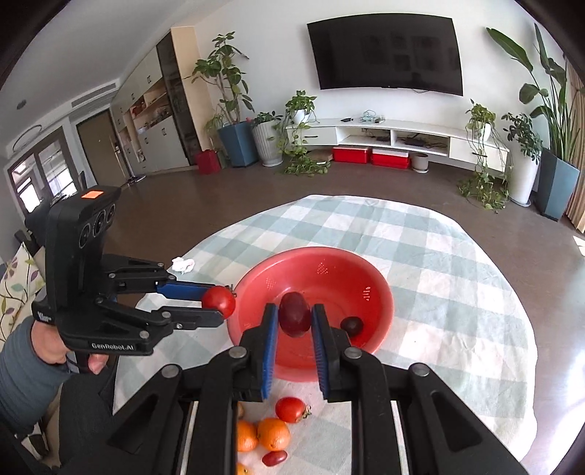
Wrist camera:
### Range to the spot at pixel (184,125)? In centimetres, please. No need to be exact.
259 centimetres

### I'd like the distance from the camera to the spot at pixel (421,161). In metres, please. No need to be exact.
1.58 metres

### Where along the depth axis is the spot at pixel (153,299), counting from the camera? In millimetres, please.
361 millimetres

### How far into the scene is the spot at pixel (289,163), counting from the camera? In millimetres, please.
2190 millimetres

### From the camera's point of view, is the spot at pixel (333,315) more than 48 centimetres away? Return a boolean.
false

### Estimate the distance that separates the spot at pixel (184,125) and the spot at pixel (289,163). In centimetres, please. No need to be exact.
185 centimetres

